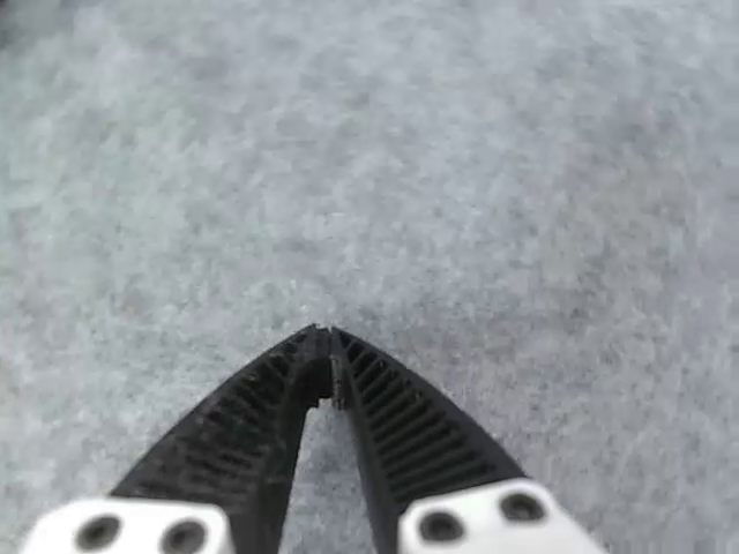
I'd like the distance from the camera to the point at [215, 426]. I need it in centimetres. Round it.
Relative to the camera, the point at [215, 426] sits at a depth of 9 cm.
camera to the point at [199, 530] distance pls
I need it in centimetres. Round it.
The camera depth at the point at [199, 530] is 7 cm.
camera to the point at [567, 148] distance pls
I need it in centimetres. Round it.
The z-distance from the camera to the point at [567, 148] is 15 cm.
Where along the depth axis is the point at [165, 143], counting from the camera? I need it in centimetres. Round it.
In camera coordinates, the point at [165, 143] has a depth of 13 cm.
What's the range from the camera to the point at [543, 159]? I need it in centimetres. Round it.
In this image, the depth of the point at [543, 159] is roughly 14 cm.
Is the point at [298, 285] nearer than 7.8 cm to the camera or not?
No.
